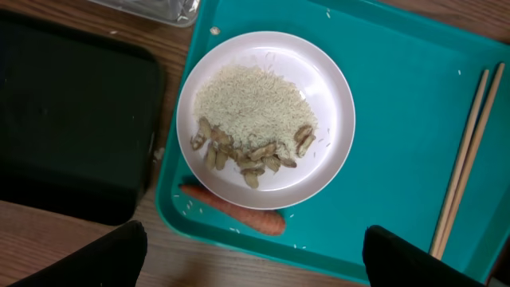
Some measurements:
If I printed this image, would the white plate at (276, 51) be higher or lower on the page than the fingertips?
higher
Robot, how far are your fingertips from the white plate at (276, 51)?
21.9 cm
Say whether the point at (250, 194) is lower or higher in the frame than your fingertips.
higher
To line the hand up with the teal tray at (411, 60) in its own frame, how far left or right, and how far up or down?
right 16.9 cm, up 3.1 cm
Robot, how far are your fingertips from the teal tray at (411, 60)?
27.9 cm
